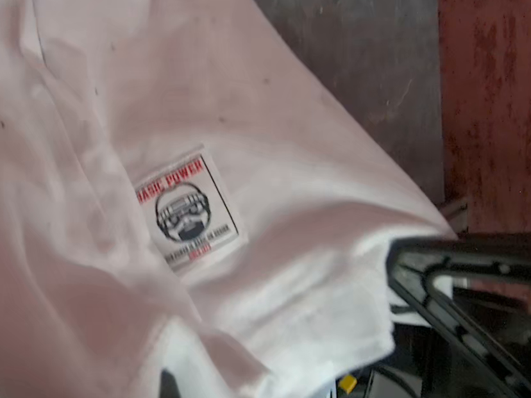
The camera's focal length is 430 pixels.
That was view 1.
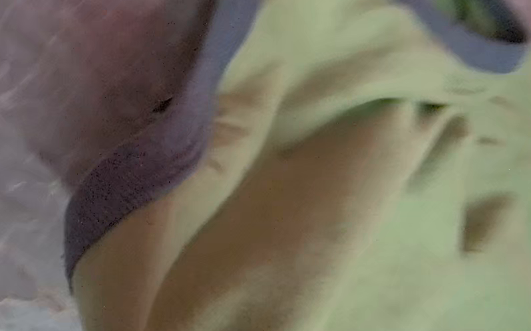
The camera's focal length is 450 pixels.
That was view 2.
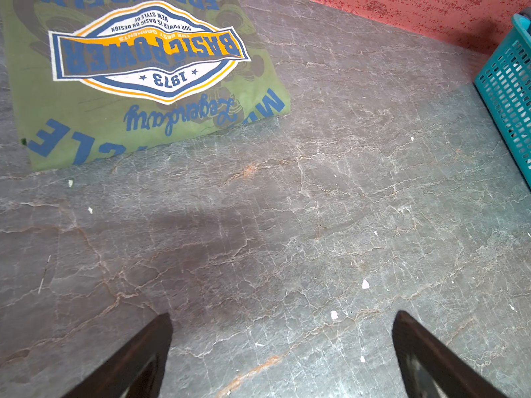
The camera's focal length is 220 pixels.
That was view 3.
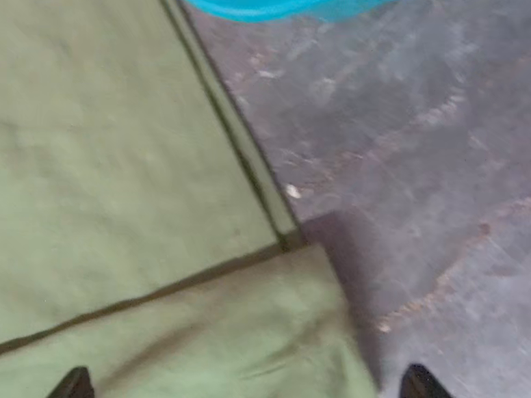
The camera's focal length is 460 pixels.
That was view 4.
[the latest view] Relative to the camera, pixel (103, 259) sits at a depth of 231 mm.
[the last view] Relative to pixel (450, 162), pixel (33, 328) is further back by 37 mm.
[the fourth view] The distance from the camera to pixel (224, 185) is 220 mm.
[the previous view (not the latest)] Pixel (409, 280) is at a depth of 244 mm.
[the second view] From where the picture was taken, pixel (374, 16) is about 296 mm away.
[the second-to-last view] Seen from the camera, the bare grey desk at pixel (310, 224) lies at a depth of 242 mm.
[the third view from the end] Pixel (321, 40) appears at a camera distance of 271 mm.
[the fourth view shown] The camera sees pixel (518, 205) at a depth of 193 mm.
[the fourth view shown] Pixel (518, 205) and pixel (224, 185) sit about 124 mm from each other.
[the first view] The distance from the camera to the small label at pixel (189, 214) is 189 mm.
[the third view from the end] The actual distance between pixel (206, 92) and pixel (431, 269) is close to 193 mm.
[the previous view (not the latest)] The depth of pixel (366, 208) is 266 mm.
